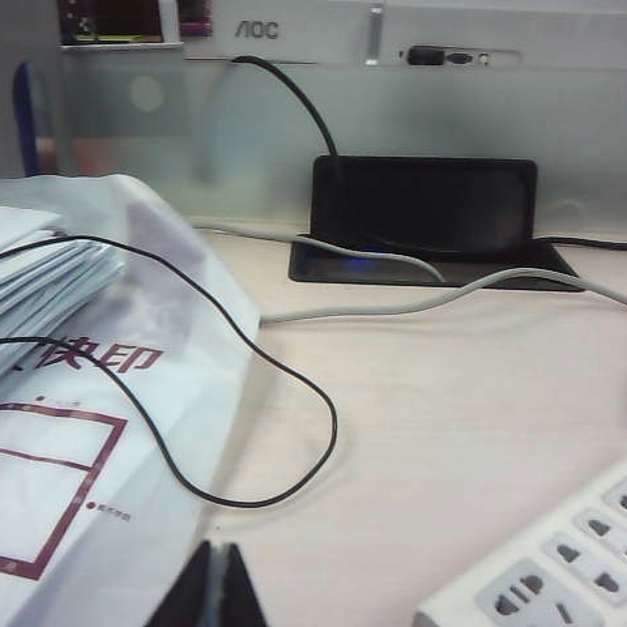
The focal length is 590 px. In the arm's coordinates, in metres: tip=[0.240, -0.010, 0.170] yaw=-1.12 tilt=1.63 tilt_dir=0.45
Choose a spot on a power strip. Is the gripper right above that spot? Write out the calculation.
Power strip: at (579, 555)
Spot straight below the gripper: below the picture
Gap right in the picture ≈ 0.127 m
Gap up in the picture ≈ 0.106 m
Picture right, in the arm's axes = (cos(yaw), sin(yaw)) = (cos(-1.12), sin(-1.12)) = (0.436, -0.900)
Picture up, in the arm's axes = (-sin(yaw), cos(yaw)) = (0.900, 0.436)
Move = gap right × picture right + gap up × picture up = 0.127 × (0.436, -0.900) + 0.106 × (0.900, 0.436) = (0.151, -0.068) m
New position = tip + move = (0.240, -0.010) + (0.151, -0.068) = (0.391, -0.078) m
Distance to move = √(0.151² + (-0.068)²) = 0.166 m
Lined up (within 0.02 m)? 0.166 ≥ 0.02, so no
